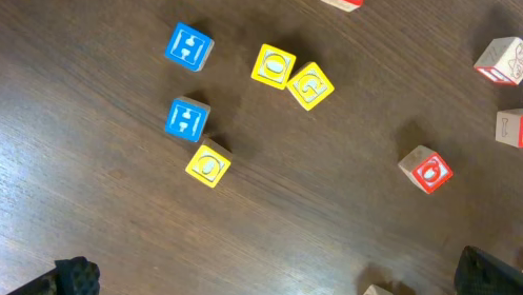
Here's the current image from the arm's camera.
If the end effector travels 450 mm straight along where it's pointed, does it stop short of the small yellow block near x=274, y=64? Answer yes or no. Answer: No
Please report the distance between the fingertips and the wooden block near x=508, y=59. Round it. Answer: 12 in from the fingertips.
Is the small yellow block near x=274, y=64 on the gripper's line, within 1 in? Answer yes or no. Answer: Yes
